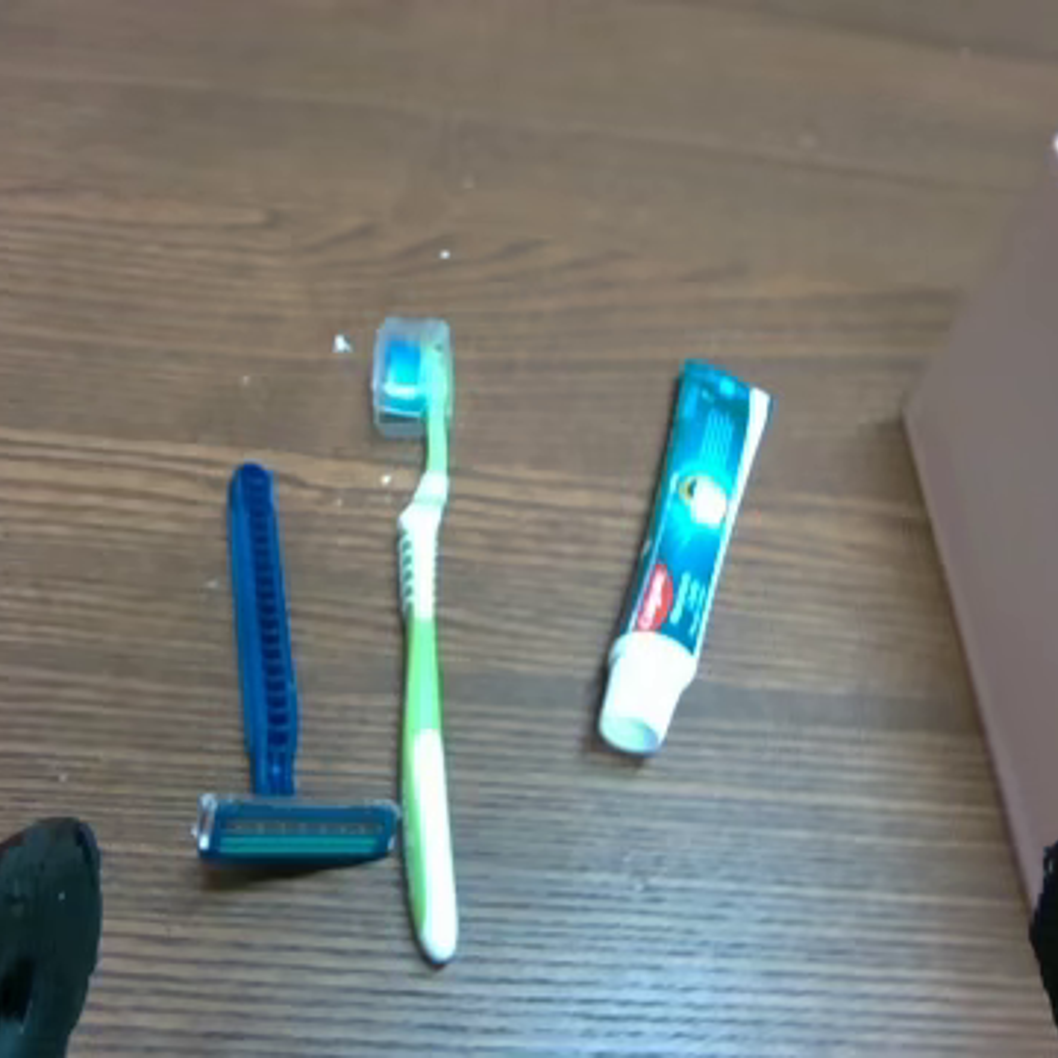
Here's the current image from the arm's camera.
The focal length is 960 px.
**If someone accidentally deleted half the image and the toothpaste tube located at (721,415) survived, which half went, left or right?
[1] left
[2] right**
1

**If the camera wanted to lean toward the toothpaste tube, which way would it lean, right or left?
[1] right
[2] left**
1

